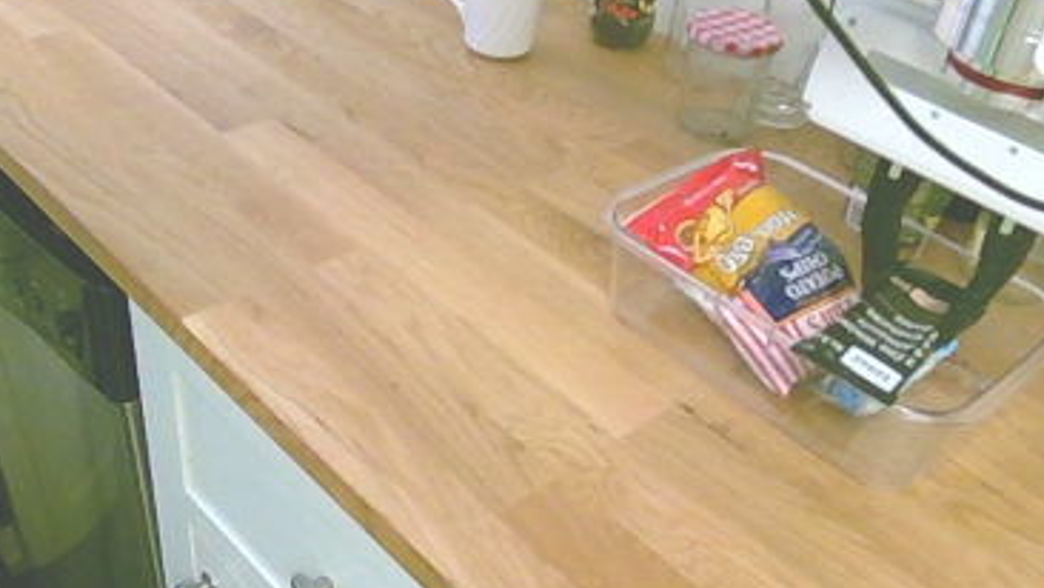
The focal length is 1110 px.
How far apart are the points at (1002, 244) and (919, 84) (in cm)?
9.4
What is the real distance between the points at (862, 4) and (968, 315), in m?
0.178
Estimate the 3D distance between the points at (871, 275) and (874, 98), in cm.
10.7
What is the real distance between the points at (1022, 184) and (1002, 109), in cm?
3.8
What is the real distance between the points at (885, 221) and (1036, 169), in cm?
9.5
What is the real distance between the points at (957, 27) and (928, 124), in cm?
6.3
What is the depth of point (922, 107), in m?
0.578
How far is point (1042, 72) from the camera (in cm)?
50.9
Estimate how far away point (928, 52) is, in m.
0.565
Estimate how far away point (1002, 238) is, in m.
0.579
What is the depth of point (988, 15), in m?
0.510
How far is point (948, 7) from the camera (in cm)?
53.4
